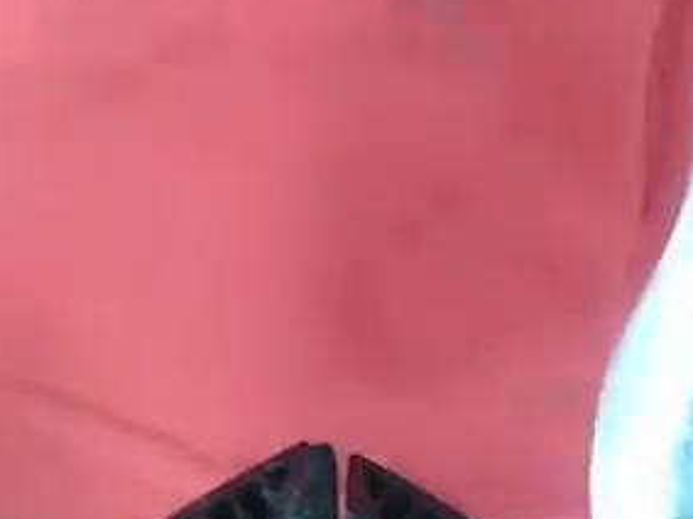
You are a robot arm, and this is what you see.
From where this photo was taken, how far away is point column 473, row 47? roughly 0.178 m
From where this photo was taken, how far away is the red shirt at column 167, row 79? roughly 0.181 m
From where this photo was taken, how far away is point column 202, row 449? roughly 0.196 m
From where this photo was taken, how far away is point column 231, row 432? roughly 0.195 m
